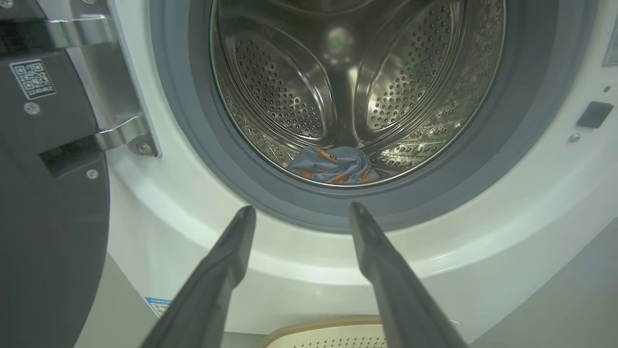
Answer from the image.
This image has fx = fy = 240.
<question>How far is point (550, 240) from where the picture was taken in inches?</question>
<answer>Estimated at 9.9 in.</answer>
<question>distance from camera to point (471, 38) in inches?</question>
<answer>Its depth is about 15.1 in.</answer>
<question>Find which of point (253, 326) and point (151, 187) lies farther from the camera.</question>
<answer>The more distant is point (253, 326).</answer>
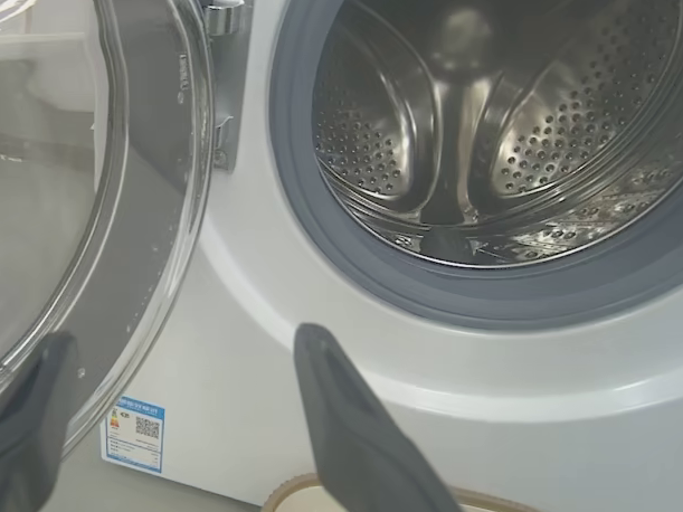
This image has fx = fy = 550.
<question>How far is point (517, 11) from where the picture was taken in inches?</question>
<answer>Estimated at 22.7 in.</answer>
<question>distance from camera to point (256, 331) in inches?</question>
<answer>Its depth is about 17.4 in.</answer>
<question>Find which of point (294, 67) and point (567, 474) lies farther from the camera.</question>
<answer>The more distant is point (567, 474).</answer>
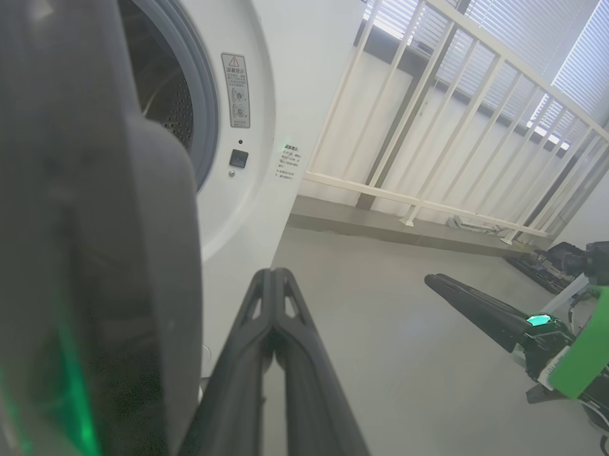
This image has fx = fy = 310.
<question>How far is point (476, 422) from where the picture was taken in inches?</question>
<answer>Estimated at 30.2 in.</answer>
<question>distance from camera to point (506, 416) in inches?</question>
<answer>Its depth is about 32.3 in.</answer>
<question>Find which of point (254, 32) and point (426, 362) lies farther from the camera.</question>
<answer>The more distant is point (426, 362).</answer>
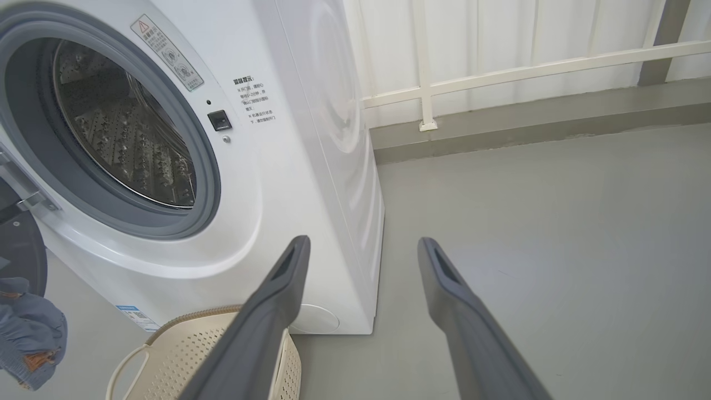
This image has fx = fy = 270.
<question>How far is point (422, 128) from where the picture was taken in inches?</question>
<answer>Estimated at 42.3 in.</answer>
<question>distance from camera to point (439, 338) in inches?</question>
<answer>Its depth is about 19.4 in.</answer>
